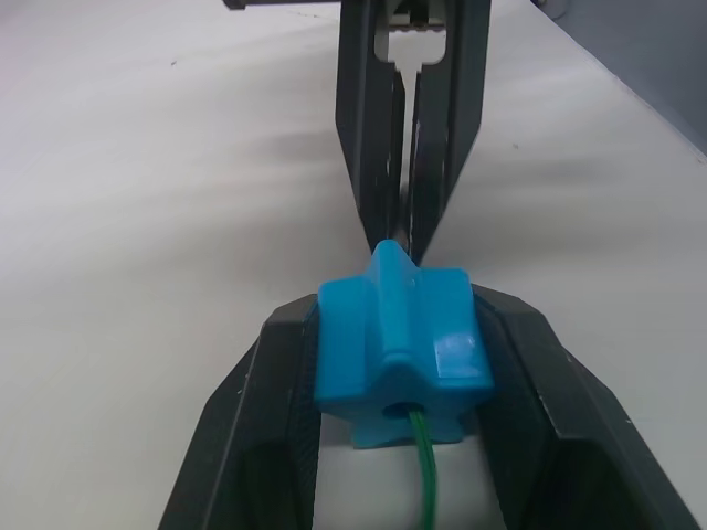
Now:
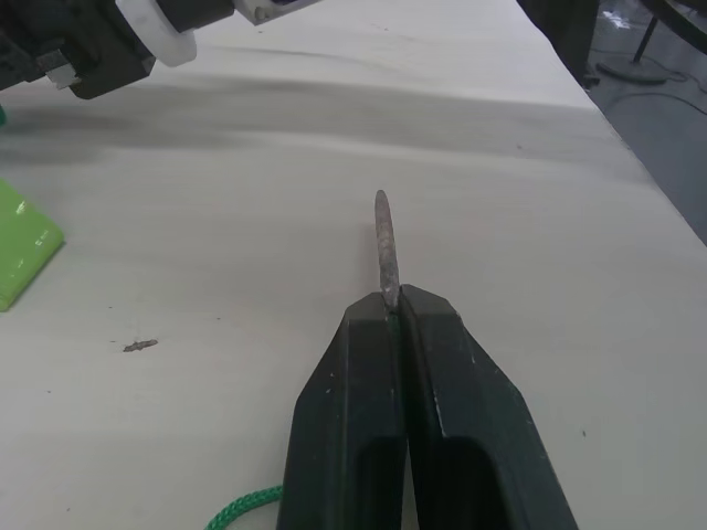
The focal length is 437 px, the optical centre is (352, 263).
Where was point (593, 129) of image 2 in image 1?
[594, 82]
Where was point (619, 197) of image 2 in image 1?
[657, 177]
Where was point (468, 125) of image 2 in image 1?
hidden
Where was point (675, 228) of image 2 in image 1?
out of view
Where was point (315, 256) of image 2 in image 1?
hidden
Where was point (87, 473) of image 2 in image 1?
out of view
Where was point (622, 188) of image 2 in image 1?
[657, 162]
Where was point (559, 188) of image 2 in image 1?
[580, 185]
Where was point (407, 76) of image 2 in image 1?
hidden
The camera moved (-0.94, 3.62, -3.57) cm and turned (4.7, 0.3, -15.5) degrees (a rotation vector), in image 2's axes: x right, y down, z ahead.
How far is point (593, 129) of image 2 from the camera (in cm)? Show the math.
In image 1: (594, 82)
Lens distortion: small
Corrected for the turn = (594, 82) rotated by (-4.7, -0.3, 15.5) degrees = (619, 191)
Parallax in y = 191 − 129 = 62 px
Pixels from centre = 191 − 263 = -72 px
Depth = (focal length × move down − pixels from centre × move ahead) ÷ parallax = (437 × 3.62 − (-72) × (-3.57)) ÷ 62 = (1581.94 − 257.04) ÷ 62 = 1324.9 ÷ 62 = 21.4 cm
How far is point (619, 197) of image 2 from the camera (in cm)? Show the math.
In image 1: (657, 177)
Lens distortion: small
Corrected for the turn = (657, 177) rotated by (-4.7, -0.3, 15.5) degrees = (659, 297)
Parallax in y = 297 − 197 = 100 px
Pixels from centre = 297 − 263 = 34 px
Depth = (focal length × move down − pixels from centre × move ahead) ÷ parallax = (437 × 3.62 − 34 × (-3.57)) ÷ 100 = (1581.94 − (-121.38)) ÷ 100 = 1703.32 ÷ 100 = 17.0 cm
